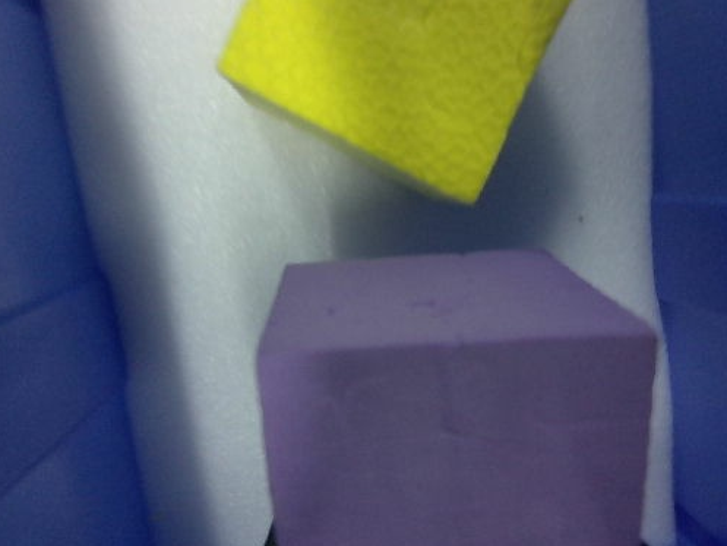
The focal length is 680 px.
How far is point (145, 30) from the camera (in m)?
0.18
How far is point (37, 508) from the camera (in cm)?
14.6
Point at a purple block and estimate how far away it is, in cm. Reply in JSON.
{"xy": [458, 401], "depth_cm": 9.6}
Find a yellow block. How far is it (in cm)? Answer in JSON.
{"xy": [400, 34], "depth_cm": 13.5}
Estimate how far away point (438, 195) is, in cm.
15.5
